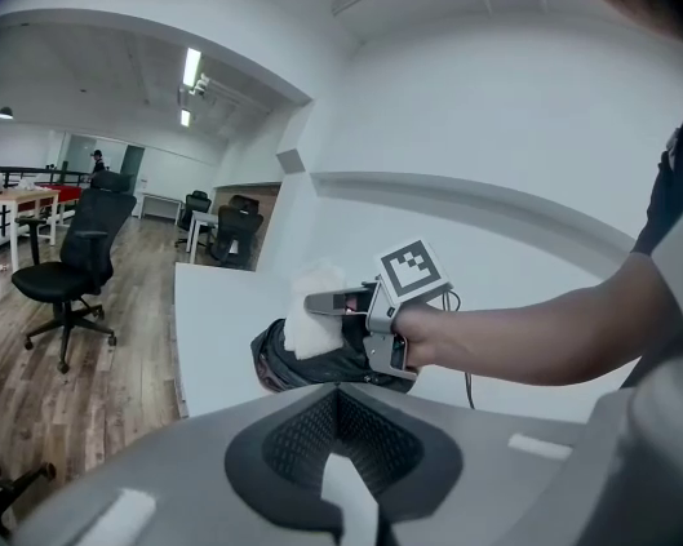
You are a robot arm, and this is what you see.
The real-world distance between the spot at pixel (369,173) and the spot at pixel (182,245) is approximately 365 cm.
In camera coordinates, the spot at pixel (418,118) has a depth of 95 cm.
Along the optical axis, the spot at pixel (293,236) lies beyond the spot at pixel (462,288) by 82 cm.
